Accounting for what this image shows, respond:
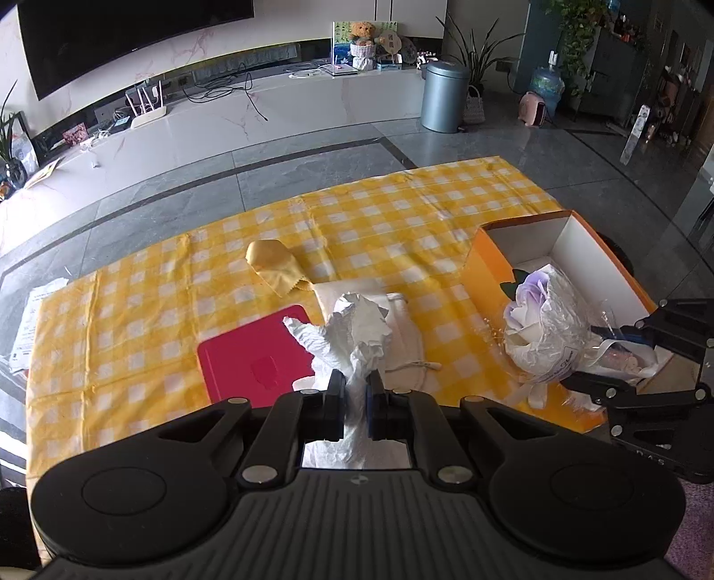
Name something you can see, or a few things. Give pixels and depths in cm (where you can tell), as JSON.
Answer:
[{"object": "red flat case", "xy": [250, 357], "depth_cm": 28.2}, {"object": "yellow cleaning cloth", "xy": [277, 266], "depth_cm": 48.6}, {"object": "orange box", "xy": [487, 263], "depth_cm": 41.5}, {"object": "white folded cloth", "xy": [402, 330], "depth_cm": 42.5}, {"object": "yellow checked tablecloth", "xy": [402, 214], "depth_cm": 58.2}, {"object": "crumpled white tissue", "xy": [348, 330]}]

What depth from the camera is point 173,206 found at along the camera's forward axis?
1.246 m

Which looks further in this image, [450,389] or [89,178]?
[89,178]

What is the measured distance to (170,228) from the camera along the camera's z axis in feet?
3.805

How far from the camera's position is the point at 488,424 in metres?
0.077

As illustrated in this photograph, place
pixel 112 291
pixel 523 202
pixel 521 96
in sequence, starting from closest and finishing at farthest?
pixel 112 291
pixel 523 202
pixel 521 96

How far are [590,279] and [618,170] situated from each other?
1992mm

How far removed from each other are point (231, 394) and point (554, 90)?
2.735m

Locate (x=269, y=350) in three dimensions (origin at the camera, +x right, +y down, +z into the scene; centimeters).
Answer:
(-7.9, 4.7, 28.7)

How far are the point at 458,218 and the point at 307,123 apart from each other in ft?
4.288

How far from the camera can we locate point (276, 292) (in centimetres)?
47.2

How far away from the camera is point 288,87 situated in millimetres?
1360

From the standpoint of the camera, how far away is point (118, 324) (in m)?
0.427

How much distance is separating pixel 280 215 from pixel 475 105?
1667 millimetres

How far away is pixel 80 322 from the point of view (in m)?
0.423

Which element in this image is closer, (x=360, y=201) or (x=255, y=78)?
(x=360, y=201)

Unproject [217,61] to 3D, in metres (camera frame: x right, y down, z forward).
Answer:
(-0.731, -1.229, 1.294)

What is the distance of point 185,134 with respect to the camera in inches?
52.02
